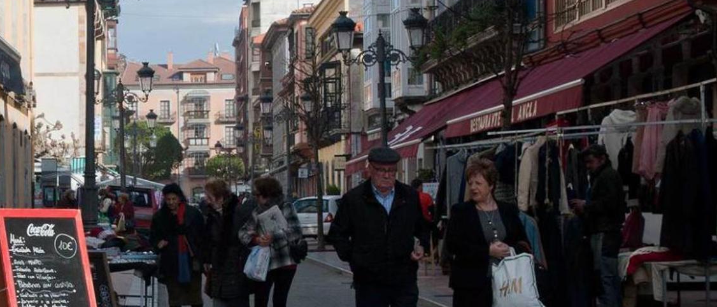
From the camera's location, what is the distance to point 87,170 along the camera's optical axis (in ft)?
63.3

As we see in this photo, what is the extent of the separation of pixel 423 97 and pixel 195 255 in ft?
119

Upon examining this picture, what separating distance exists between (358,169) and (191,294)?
20.1 m

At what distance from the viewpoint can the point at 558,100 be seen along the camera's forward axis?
21.5m

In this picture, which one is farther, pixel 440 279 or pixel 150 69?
pixel 150 69

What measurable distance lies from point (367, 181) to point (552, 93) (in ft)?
36.0

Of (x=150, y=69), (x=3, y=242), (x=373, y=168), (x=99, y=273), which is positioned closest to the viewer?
(x=3, y=242)

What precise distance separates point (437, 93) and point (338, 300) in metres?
25.4

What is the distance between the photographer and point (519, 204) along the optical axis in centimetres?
1518

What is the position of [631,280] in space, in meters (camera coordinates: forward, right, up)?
(14.92, 2.66, -1.24)

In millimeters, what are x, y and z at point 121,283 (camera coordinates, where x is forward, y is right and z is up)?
(25312, -3928, -2146)

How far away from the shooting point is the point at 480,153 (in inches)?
707

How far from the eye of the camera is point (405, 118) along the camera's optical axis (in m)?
52.9

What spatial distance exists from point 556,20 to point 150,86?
470 inches

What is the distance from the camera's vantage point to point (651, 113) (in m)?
15.7

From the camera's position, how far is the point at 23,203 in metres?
43.6

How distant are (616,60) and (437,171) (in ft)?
20.6

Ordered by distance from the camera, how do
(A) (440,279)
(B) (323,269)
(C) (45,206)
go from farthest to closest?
(C) (45,206), (B) (323,269), (A) (440,279)

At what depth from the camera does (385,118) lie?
94.1 feet

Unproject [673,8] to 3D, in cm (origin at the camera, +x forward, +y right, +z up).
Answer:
(2243, 460, 212)

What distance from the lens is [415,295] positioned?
11.1 meters

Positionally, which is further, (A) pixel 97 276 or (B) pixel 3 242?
(A) pixel 97 276
